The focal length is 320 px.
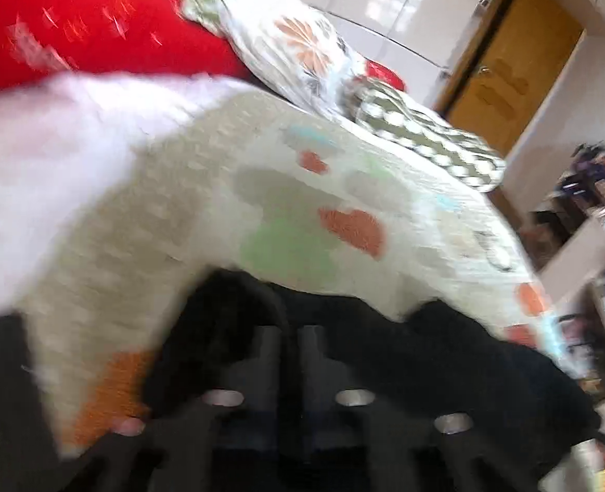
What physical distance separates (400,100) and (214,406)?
736mm

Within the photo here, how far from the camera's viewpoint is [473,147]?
697 millimetres

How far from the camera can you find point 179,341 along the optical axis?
0.683 feet

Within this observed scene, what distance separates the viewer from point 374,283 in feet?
1.120

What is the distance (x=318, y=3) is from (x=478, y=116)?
172.7cm

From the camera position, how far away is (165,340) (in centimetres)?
20.7

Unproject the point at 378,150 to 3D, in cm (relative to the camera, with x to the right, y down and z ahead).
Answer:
(16.1, -19.9, 63.9)

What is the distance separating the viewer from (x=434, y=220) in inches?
19.81

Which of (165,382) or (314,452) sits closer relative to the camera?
(314,452)

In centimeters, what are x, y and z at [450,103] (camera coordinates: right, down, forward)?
(133.8, -127.4, 246.1)

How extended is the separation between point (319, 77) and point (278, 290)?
0.526 m

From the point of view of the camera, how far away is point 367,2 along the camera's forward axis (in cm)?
155.9

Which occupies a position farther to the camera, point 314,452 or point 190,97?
point 190,97

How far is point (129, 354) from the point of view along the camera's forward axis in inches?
7.44

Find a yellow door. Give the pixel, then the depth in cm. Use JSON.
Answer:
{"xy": [512, 78], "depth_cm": 211.8}

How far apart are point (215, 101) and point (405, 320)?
463mm

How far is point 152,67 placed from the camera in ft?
1.588

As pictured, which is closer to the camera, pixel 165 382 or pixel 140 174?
pixel 165 382
